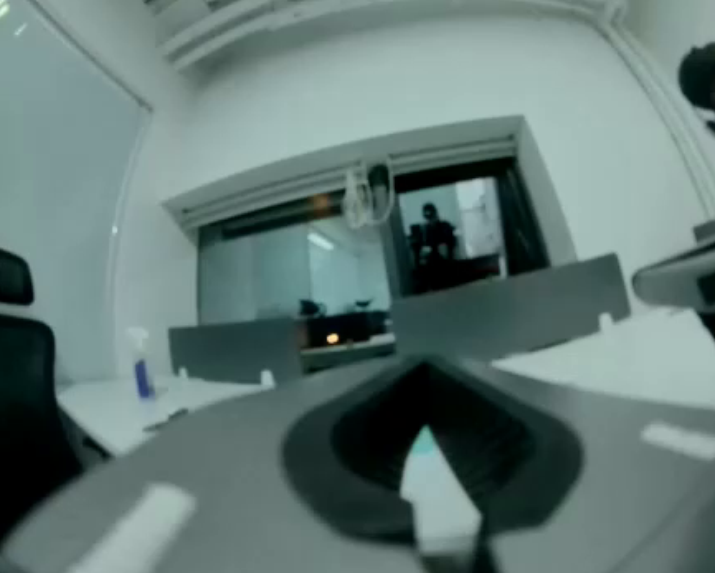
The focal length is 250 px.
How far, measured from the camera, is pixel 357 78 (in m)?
1.083

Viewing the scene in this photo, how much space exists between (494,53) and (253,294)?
7.136 feet

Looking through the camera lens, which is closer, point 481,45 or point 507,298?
point 507,298

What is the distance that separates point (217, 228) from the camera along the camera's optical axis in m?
1.770

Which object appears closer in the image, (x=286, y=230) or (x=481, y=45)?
(x=481, y=45)

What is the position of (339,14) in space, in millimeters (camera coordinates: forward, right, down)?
(1187, -276, -1925)

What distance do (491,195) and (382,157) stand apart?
735 mm

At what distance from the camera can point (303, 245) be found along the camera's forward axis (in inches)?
66.24

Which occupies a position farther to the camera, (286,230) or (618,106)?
(286,230)

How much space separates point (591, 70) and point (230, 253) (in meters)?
2.719

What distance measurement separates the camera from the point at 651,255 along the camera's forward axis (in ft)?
2.008

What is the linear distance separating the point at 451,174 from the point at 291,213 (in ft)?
3.626

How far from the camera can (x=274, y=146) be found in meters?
1.162

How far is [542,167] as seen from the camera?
808 millimetres

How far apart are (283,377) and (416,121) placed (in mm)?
1203

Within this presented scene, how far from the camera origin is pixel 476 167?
3.998ft

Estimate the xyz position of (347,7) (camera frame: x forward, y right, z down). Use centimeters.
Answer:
(95.1, -18.3, -163.0)

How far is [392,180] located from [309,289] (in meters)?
0.882

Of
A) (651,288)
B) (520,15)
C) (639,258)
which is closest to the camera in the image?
(651,288)

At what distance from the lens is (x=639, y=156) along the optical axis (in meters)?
0.614

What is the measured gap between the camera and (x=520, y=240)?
3.752 ft

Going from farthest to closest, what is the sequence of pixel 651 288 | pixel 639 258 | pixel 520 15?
pixel 520 15, pixel 639 258, pixel 651 288

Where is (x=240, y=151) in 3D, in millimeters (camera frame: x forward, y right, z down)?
(1231, -678, -700)
